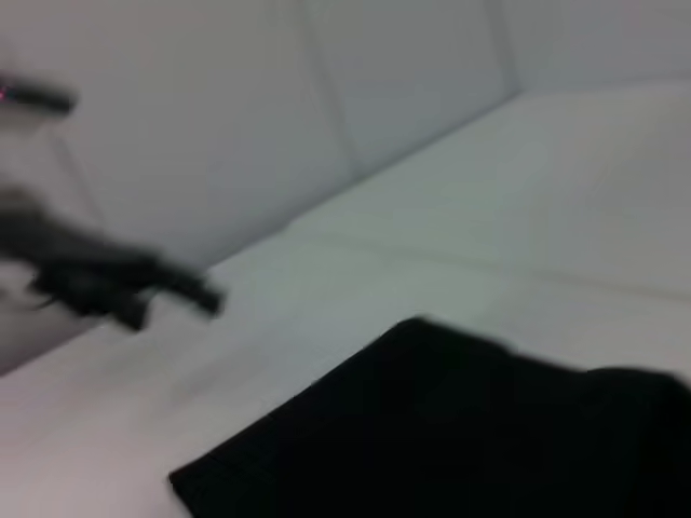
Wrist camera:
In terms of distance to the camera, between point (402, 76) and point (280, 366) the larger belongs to point (402, 76).
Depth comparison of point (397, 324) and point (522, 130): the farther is point (522, 130).
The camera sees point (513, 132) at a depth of 43.2 inches.
